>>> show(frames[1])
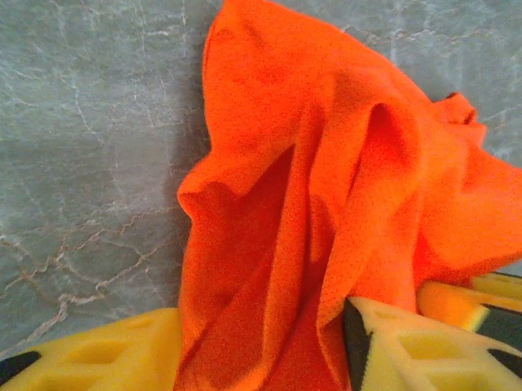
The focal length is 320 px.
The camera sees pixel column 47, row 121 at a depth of 0.106 meters.
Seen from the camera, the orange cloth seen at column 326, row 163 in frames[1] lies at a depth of 0.103 meters.
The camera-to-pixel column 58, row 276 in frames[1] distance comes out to 0.112 meters.
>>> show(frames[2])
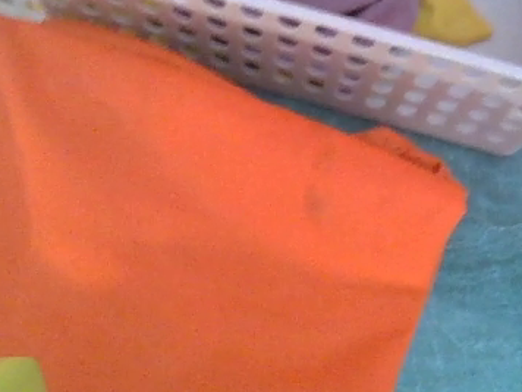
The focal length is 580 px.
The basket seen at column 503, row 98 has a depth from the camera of 0.220 meters.
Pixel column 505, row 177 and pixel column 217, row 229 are 0.152 meters apart.
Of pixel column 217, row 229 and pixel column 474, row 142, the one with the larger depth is pixel column 474, row 142.
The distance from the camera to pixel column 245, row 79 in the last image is 0.276 meters.
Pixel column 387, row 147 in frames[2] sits 0.229 meters from the camera.
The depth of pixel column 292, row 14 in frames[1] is 0.135 meters.
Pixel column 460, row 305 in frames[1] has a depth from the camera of 0.154 meters.
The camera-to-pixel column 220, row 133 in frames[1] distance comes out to 0.129 meters.
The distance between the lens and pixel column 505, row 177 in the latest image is 0.272 meters.
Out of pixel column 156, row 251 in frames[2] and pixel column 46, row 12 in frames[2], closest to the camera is pixel column 156, row 251 in frames[2].
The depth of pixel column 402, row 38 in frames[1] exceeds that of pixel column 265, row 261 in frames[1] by 0.065 meters.
